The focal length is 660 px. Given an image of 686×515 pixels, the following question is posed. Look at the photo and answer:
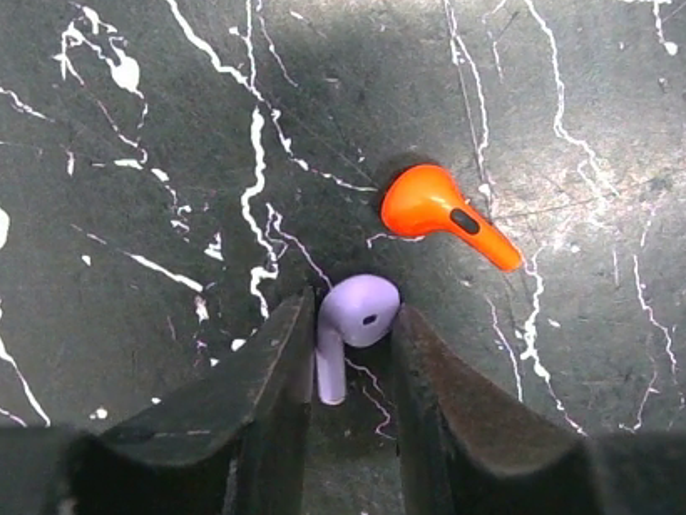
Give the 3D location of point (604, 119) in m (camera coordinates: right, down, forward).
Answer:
(0.056, -0.029, 0.136)

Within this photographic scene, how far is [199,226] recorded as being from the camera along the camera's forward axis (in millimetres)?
147

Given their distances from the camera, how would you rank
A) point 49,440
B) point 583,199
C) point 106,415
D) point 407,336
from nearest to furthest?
point 49,440 → point 407,336 → point 583,199 → point 106,415

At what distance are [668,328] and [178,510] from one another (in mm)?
134

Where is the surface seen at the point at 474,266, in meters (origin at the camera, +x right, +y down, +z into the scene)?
(0.030, 0.002, 0.148)

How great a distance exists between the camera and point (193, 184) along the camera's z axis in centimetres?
14.4

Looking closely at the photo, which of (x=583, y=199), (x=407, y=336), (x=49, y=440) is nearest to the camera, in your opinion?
(x=49, y=440)

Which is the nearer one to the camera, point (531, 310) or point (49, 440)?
point (49, 440)

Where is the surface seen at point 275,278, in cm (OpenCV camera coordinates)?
(-1.5, 0.5, 15.0)

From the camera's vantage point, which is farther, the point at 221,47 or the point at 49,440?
the point at 221,47

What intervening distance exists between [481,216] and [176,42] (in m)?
0.07

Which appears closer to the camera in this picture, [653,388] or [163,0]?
[163,0]

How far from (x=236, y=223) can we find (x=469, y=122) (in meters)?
0.06

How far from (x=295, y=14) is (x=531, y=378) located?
9.8 centimetres

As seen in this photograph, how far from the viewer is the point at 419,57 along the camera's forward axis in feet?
0.44

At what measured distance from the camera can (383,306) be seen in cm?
14.6

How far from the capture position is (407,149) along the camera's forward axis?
0.14 meters

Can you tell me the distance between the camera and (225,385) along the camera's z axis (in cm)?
9.3

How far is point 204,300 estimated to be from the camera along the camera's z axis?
15.2 cm

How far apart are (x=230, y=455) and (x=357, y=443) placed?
10.5cm

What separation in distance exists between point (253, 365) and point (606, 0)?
0.10m

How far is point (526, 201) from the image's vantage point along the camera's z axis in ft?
0.47

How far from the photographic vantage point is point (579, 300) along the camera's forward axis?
149 mm
